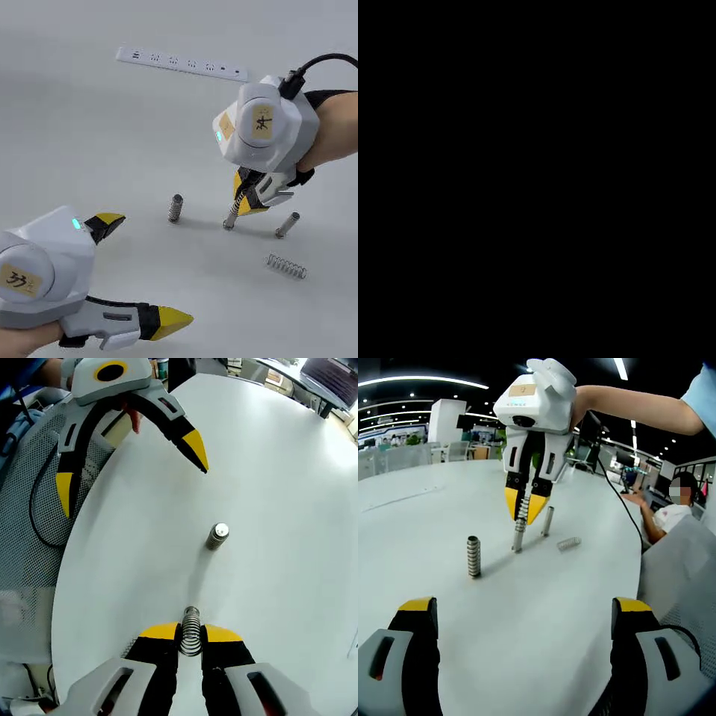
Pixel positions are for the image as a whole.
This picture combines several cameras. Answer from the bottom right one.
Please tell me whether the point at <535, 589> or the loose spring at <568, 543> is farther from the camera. the loose spring at <568, 543>
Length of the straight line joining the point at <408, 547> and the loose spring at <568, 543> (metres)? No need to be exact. 0.27 m
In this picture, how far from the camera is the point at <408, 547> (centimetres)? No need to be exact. 19 cm
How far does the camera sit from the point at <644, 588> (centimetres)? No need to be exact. 24 cm
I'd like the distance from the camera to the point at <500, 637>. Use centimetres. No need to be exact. 13 cm
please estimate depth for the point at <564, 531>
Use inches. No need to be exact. 13 in
